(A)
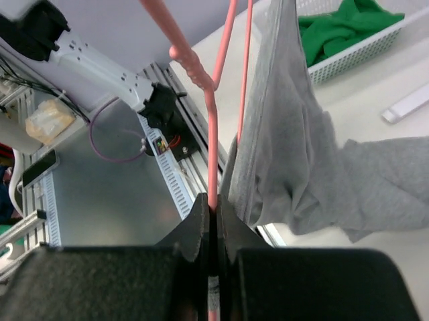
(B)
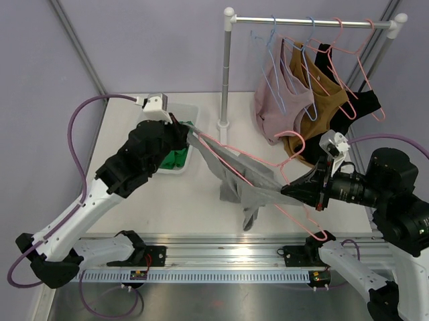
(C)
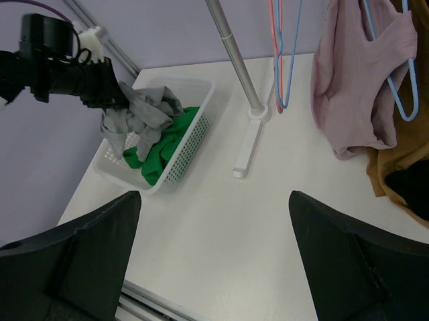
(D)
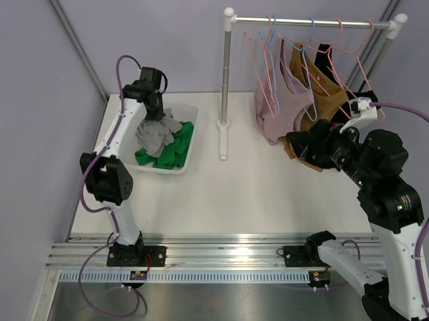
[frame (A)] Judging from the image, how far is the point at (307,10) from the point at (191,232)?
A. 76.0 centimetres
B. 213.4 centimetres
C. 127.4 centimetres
A
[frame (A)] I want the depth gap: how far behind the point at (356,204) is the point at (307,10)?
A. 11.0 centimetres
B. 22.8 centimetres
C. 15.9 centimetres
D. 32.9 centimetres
B
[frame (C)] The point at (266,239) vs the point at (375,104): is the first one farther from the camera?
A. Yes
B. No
A
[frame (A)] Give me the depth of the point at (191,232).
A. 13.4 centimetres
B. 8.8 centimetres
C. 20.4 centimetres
B
